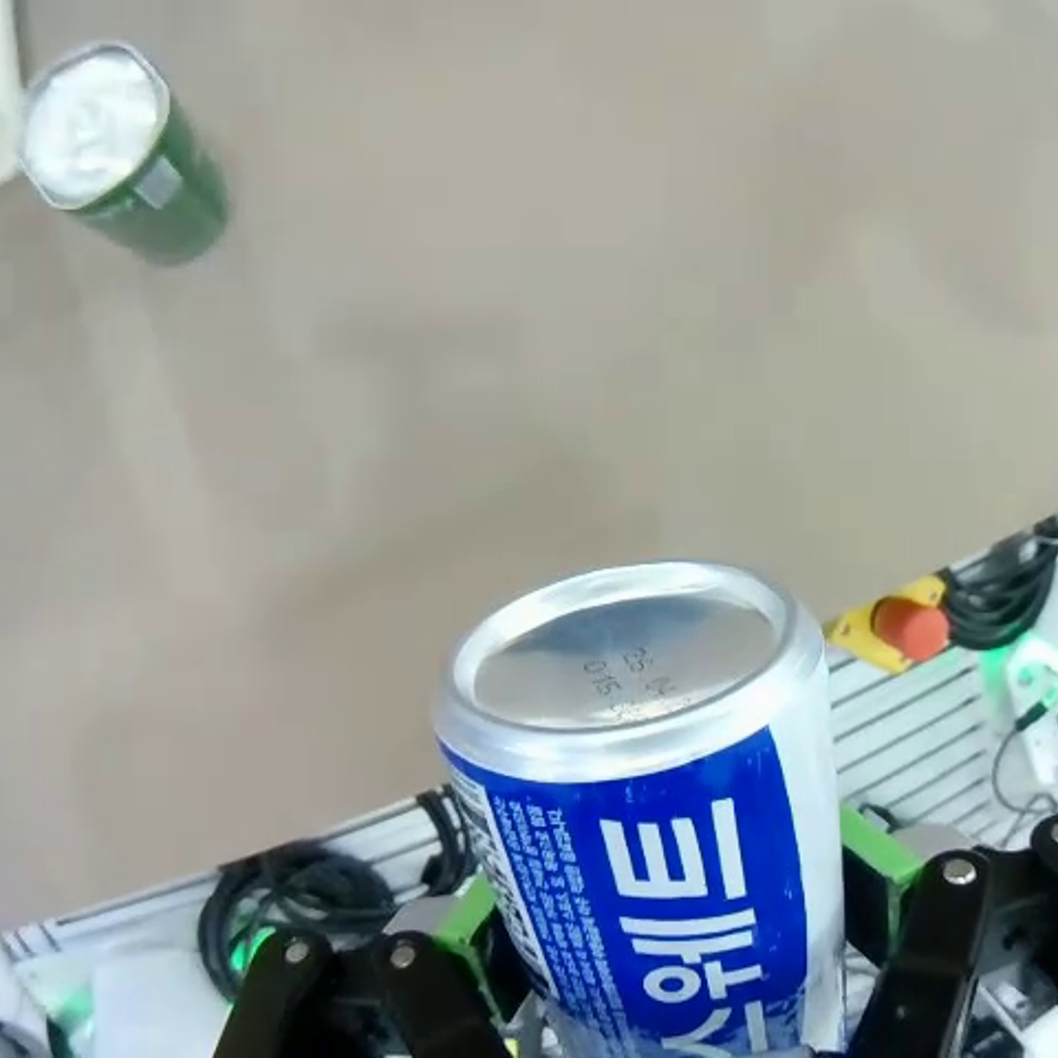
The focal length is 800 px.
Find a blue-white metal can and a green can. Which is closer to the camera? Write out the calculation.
Blue-white metal can: at (635, 710), depth: about 8.7 cm
Green can: at (111, 153), depth: about 17.6 cm
Comparison: 8.7 < 17.6
Closer: blue-white metal can
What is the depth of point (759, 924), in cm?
9.1
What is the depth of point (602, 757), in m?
0.08
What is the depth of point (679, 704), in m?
0.09
